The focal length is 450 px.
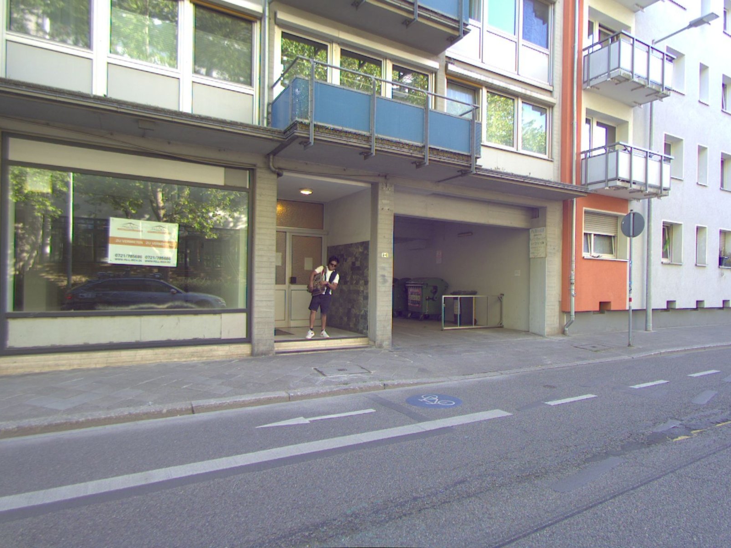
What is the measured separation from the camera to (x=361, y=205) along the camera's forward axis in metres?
9.88

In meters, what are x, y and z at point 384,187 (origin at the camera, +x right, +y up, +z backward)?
(0.40, 1.77, -9.54)

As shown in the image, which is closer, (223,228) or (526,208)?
(223,228)

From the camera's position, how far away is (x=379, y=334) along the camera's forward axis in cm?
947

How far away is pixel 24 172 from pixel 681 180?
1791 cm

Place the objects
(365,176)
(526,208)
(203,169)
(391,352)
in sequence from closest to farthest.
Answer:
(203,169) < (391,352) < (365,176) < (526,208)

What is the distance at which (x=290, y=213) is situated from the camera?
1115 centimetres

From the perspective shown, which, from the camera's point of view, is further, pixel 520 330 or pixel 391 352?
pixel 520 330

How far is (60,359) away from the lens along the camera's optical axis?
6846 mm

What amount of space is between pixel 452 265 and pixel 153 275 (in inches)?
522

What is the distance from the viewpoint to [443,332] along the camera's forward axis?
11.3 m

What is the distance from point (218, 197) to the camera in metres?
9.28

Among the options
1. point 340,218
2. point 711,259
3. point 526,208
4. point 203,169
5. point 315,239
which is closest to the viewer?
point 203,169

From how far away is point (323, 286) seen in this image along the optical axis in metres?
9.22

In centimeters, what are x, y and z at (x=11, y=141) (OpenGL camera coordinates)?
(-507, 183, -658)

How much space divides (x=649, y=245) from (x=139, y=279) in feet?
65.1

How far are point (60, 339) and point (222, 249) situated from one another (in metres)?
3.56

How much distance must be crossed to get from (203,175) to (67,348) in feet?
11.0

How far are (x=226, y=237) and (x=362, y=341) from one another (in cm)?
354

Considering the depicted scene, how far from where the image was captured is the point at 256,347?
8.20 meters

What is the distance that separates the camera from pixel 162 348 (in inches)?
297

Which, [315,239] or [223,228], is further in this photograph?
[315,239]

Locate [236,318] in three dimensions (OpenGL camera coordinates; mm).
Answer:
(-2325, -769, -8159)
